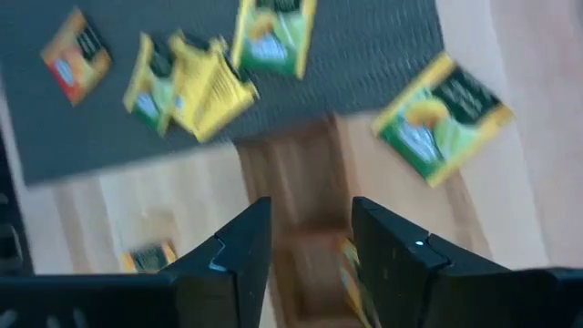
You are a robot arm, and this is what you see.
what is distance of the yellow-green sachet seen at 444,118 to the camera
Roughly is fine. 220mm
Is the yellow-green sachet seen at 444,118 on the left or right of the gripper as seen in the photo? right
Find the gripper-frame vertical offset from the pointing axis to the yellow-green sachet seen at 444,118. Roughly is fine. 10mm up
